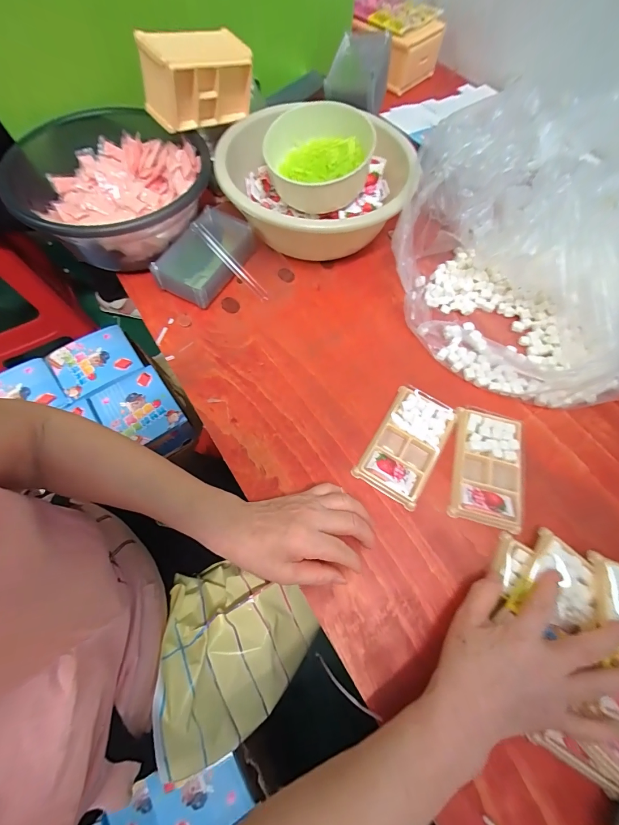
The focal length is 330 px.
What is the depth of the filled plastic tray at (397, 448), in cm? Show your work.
Edge pixels: (433, 398), (380, 492)
Real size ≈ 13.1 cm
Size in pixels = √((433 − 380)² + (492 − 398)²) = 108 px
Depth = focal length × real size ÷ size in pixels = 330 × 13.1 ÷ 108 = 40.0 cm
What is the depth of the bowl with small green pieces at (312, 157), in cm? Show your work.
Edge pixels: (262, 146), (375, 146)
Real size ≈ 17.5 cm
Size in pixels = 375 − 262 = 113 px
Depth = focal length × real size ÷ size in pixels = 330 × 17.5 ÷ 113 = 51.1 cm
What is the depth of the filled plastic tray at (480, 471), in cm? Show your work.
Edge pixels: (494, 414), (484, 524)
Real size ≈ 13.1 cm
Size in pixels = √((494 − 484)² + (524 − 414)²) = 110 px
Depth = focal length × real size ÷ size in pixels = 330 × 13.1 ÷ 110 = 39.3 cm
